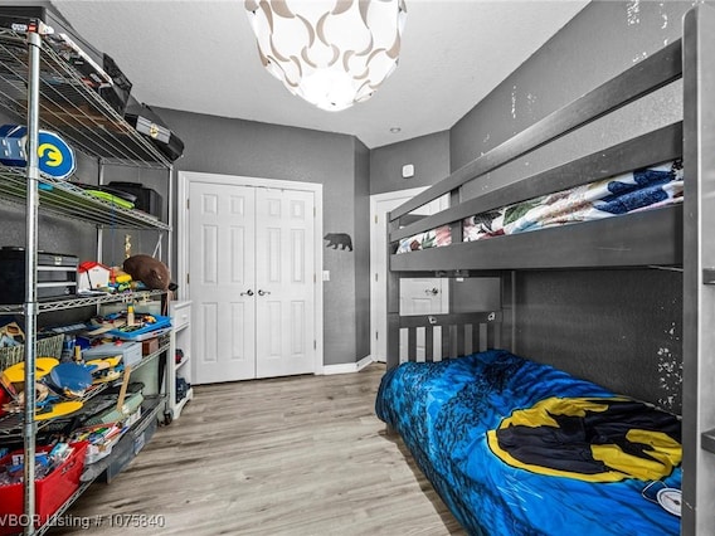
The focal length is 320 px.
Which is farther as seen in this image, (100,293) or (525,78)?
(525,78)

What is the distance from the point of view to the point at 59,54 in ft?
4.15

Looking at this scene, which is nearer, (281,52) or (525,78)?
(281,52)

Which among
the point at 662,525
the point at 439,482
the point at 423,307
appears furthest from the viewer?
the point at 423,307

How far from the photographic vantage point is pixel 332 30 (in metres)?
1.23

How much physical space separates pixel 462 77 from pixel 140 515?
3.22 meters

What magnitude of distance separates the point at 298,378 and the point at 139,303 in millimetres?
1607

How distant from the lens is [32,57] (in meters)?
1.14

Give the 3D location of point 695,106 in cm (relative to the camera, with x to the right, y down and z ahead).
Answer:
(59, -28, 54)

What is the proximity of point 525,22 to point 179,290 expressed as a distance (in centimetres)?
328

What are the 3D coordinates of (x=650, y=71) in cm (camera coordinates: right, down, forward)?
(61, -41, 64)

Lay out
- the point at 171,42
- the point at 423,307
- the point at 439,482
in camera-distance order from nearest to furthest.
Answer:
1. the point at 439,482
2. the point at 171,42
3. the point at 423,307

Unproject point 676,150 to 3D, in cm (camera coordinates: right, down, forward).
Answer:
(61, -23, 59)

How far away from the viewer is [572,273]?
6.22 feet

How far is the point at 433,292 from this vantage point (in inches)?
132

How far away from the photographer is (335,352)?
11.3ft

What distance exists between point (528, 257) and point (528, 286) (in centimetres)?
146

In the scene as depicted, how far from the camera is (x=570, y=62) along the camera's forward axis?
1894 mm

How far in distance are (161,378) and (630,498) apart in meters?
2.54

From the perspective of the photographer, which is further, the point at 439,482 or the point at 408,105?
the point at 408,105

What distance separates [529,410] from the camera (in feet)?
4.42

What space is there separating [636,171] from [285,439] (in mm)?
2153

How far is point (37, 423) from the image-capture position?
122 cm
